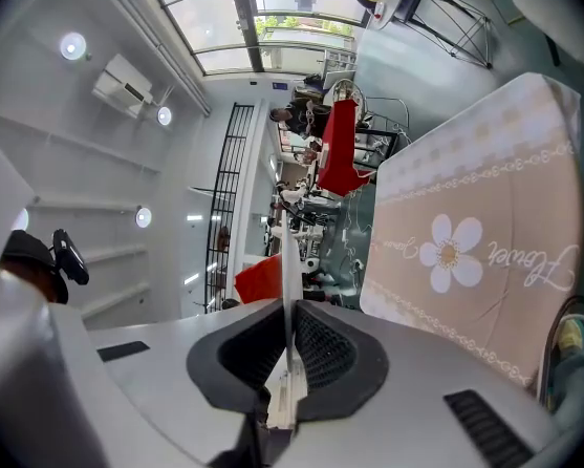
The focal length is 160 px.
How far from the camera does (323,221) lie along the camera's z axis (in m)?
4.342

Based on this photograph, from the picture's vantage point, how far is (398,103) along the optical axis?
48.53 inches

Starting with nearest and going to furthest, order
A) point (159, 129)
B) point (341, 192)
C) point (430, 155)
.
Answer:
point (430, 155), point (341, 192), point (159, 129)

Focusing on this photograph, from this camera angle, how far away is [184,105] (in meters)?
4.153

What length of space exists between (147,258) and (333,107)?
23.726ft

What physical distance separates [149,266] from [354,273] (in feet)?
22.792

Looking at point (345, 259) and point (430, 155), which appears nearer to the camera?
point (430, 155)

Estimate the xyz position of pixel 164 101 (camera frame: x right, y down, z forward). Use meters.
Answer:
(-3.563, -3.600, 2.838)

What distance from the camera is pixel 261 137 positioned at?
4.391m

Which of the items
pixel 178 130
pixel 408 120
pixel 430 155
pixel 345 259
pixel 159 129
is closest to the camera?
pixel 430 155

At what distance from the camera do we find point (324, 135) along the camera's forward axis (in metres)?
1.707

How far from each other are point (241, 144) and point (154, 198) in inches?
147.87

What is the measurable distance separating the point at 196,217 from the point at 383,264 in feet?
24.541

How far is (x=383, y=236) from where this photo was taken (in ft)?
1.774

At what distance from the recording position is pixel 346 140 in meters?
1.201

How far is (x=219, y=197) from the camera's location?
484.6cm

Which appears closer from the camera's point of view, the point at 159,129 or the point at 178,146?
the point at 159,129

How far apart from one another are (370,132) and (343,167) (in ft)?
1.912

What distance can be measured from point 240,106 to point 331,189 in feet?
16.632

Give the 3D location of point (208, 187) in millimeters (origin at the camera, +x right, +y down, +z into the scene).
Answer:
(-2911, -1590, 5009)

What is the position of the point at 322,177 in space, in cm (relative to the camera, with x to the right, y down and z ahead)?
(31.8, -58.4, 158.4)

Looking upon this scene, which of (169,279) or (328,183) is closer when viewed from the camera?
(328,183)

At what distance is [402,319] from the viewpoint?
371 millimetres
